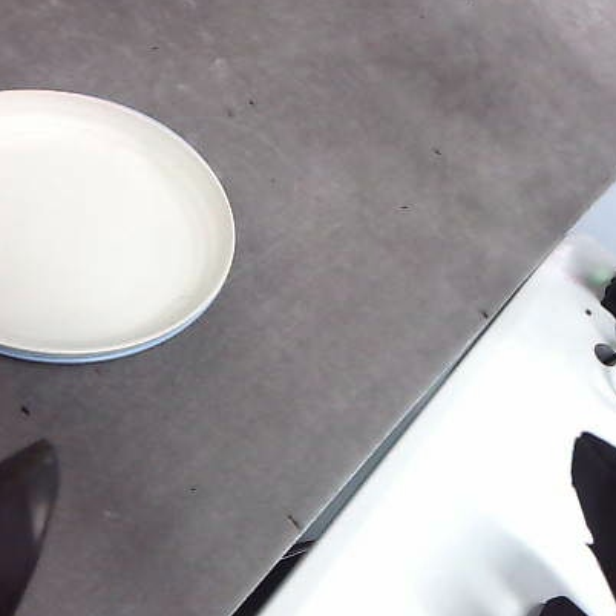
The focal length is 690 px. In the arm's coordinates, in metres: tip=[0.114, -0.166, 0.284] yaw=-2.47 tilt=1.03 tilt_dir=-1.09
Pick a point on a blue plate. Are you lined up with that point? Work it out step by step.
Blue plate: pixel (60, 354)
Spot straight below the gripper: below the picture
Error right in the picture ~ -0.075 m
Error up in the picture ~ 0.152 m
Picture right, in the arm's axes = (cos(yaw), sin(yaw)) = (cos(-2.47), sin(-2.47)) = (-0.783, -0.622)
Picture up, in the arm's axes = (-sin(yaw), cos(yaw)) = (0.622, -0.783)
Move = error right * picture right + error up * picture up = -0.075 * (-0.783, -0.622) + 0.152 * (0.622, -0.783) = (0.153, -0.072) m
New position = tip + move = (0.114, -0.166) + (0.153, -0.072) = (0.267, -0.238) m
Length of the move = sqrt(0.153**2 + (-0.072)**2) = 0.169 m
Lined up (within 0.02 m)? 0.169 >= 0.02, so no
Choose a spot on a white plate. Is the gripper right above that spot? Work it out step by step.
White plate: pixel (46, 221)
Spot straight below the gripper: below the picture
Error right in the picture ~ -0.103 m
Error up in the picture ~ 0.248 m
Picture right, in the arm's axes = (cos(yaw), sin(yaw)) = (cos(-2.47), sin(-2.47)) = (-0.783, -0.622)
Picture up, in the arm's axes = (-sin(yaw), cos(yaw)) = (0.622, -0.783)
Move = error right * picture right + error up * picture up = -0.103 * (-0.783, -0.622) + 0.248 * (0.622, -0.783) = (0.235, -0.130) m
New position = tip + move = (0.114, -0.166) + (0.235, -0.130) = (0.349, -0.296) m
Length of the move = sqrt(0.235**2 + (-0.130)**2) = 0.269 m
Lined up (within 0.02 m)? 0.269 >= 0.02, so no
